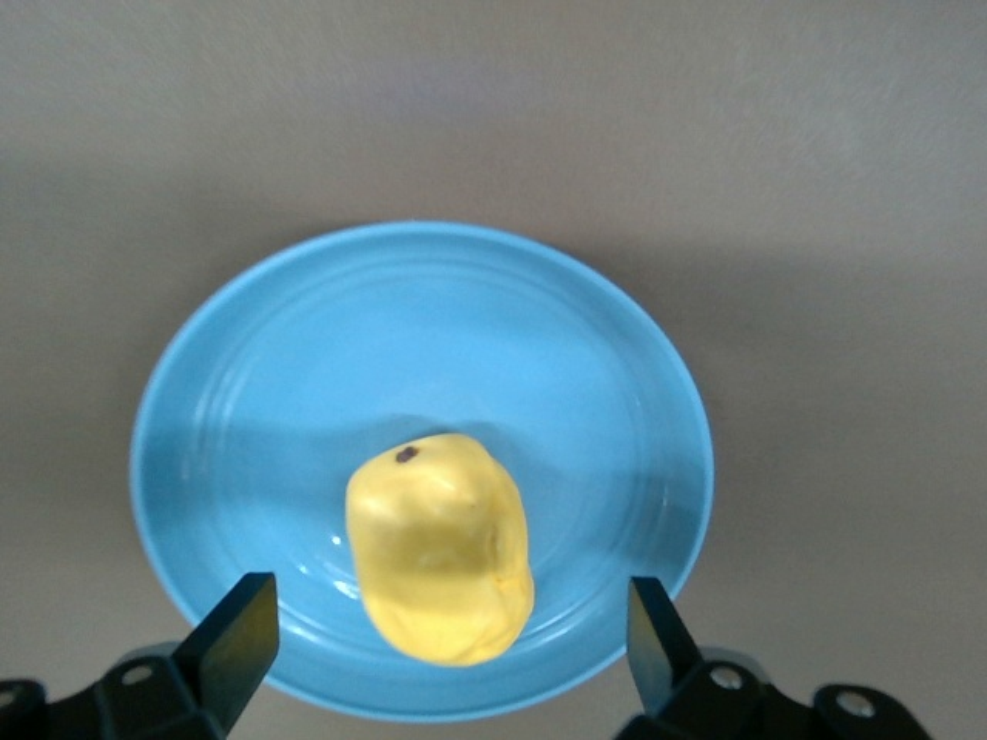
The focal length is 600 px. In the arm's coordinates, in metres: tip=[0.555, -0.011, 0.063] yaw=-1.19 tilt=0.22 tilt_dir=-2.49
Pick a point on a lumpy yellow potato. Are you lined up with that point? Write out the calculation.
Lumpy yellow potato: pixel (437, 528)
Going straight down, the gripper lands at: (457, 544)
Gap right in the picture ≈ -0.006 m
Gap up in the picture ≈ 0.006 m
Picture right, in the arm's axes = (cos(yaw), sin(yaw)) = (cos(-1.19), sin(-1.19)) = (0.372, -0.928)
Picture up, in the arm's axes = (-sin(yaw), cos(yaw)) = (0.928, 0.372)
Move = gap right × picture right + gap up × picture up = -0.006 × (0.372, -0.928) + 0.006 × (0.928, 0.372) = (0.003, 0.008) m
Goal = tip + move = (0.555, -0.011) + (0.003, 0.008) = (0.558, -0.003) m
Length of the move = √(0.003² + 0.008²) = 0.009 m
Lined up (within 0.02 m)? 0.009 < 0.02, so yes
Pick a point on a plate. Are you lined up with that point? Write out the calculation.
Plate: pixel (367, 339)
Going straight down, the gripper lands at: (457, 544)
Gap right in the picture ≈ -0.028 m
Gap up in the picture ≈ 0.056 m
Picture right, in the arm's axes = (cos(yaw), sin(yaw)) = (cos(-1.19), sin(-1.19)) = (0.372, -0.928)
Picture up, in the arm's axes = (-sin(yaw), cos(yaw)) = (0.928, 0.372)
Move = gap right × picture right + gap up × picture up = -0.028 × (0.372, -0.928) + 0.056 × (0.928, 0.372) = (0.042, 0.047) m
Goal = tip + move = (0.555, -0.011) + (0.042, 0.047) = (0.597, 0.036) m
Length of the move = √(0.042² + 0.047²) = 0.063 m
Lined up (within 0.02 m)? 0.063 ≥ 0.02, so no
